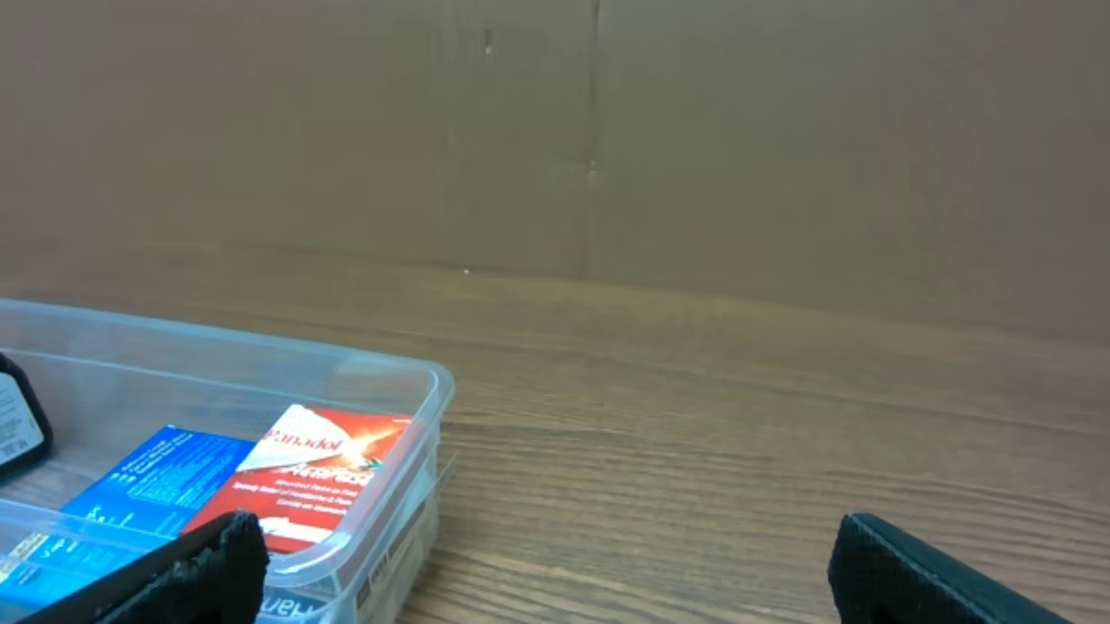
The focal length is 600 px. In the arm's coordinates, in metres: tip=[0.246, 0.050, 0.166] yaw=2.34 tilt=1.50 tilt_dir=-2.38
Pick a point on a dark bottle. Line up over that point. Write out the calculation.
Dark bottle: pixel (2, 424)
Going straight down, the gripper lands: below the picture
Offset right in the picture: about -0.312 m
Offset up in the picture: about 0.209 m
Picture right, in the arm's axes = (cos(yaw), sin(yaw)) = (cos(2.34), sin(2.34)) = (-0.696, 0.718)
Picture up, in the arm's axes = (-sin(yaw), cos(yaw)) = (-0.718, -0.696)
Move = offset right * picture right + offset up * picture up = -0.312 * (-0.696, 0.718) + 0.209 * (-0.718, -0.696) = (0.067, -0.369) m
Target = tip + move = (0.246, 0.050) + (0.067, -0.369) = (0.313, -0.319) m
Length of the move = sqrt(0.067^2 + (-0.369)^2) = 0.375 m
Already lined up (within 0.02 m)? 0.375 >= 0.02, so no
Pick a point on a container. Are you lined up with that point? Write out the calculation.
Container: pixel (129, 374)
Going straight down, the gripper lands: below the picture
Offset right in the picture: about -0.238 m
Offset up in the picture: about 0.223 m
Picture right, in the arm's axes = (cos(yaw), sin(yaw)) = (cos(2.34), sin(2.34)) = (-0.696, 0.718)
Picture up, in the arm's axes = (-sin(yaw), cos(yaw)) = (-0.718, -0.696)
Move = offset right * picture right + offset up * picture up = -0.238 * (-0.696, 0.718) + 0.223 * (-0.718, -0.696) = (0.006, -0.326) m
Target = tip + move = (0.246, 0.050) + (0.006, -0.326) = (0.252, -0.276) m
Length of the move = sqrt(0.006^2 + (-0.326)^2) = 0.326 m
Lined up (within 0.02 m)? 0.326 >= 0.02, so no
